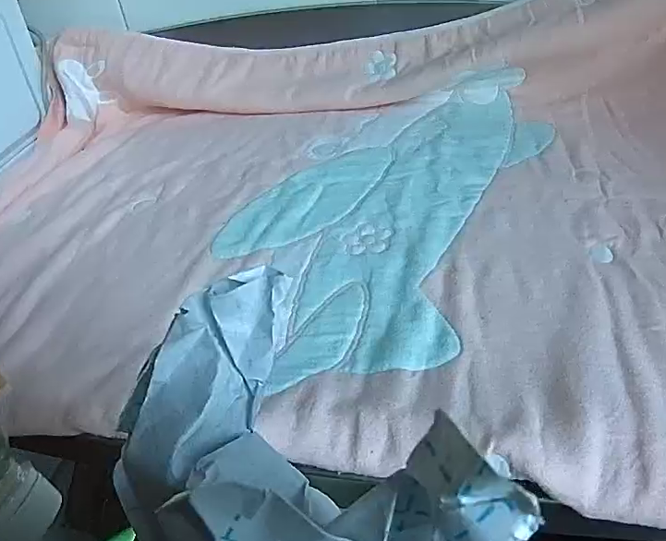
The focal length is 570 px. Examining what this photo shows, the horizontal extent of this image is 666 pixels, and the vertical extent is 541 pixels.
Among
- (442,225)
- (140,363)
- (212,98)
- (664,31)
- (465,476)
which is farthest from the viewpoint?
(212,98)

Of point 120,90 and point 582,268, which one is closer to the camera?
point 582,268

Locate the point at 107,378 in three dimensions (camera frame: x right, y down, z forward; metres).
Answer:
(-0.132, 0.061, 0.312)

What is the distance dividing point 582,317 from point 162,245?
1.031ft

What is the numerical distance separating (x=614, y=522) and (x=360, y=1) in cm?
59.4

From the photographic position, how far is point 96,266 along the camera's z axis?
0.428 m

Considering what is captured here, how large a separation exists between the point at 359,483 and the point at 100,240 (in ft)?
1.065

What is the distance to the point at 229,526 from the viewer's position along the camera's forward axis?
0.235ft

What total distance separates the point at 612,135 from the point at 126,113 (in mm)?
582

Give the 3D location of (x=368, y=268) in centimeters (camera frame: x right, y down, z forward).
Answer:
(2.4, -0.2, 38.7)

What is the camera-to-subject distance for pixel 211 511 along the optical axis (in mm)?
72

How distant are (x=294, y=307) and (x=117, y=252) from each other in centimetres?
17.3

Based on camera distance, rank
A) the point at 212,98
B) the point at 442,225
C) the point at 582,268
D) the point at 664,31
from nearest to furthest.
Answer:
1. the point at 582,268
2. the point at 442,225
3. the point at 664,31
4. the point at 212,98

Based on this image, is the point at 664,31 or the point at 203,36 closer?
the point at 664,31

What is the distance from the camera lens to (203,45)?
65.8cm

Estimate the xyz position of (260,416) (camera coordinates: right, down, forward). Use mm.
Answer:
(-36, 72, 272)

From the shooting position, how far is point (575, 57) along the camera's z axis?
535mm

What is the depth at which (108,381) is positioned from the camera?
30.9cm

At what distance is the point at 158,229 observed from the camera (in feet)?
1.519

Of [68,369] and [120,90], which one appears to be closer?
[68,369]

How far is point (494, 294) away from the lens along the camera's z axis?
35.0 centimetres

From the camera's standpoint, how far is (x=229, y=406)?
92mm
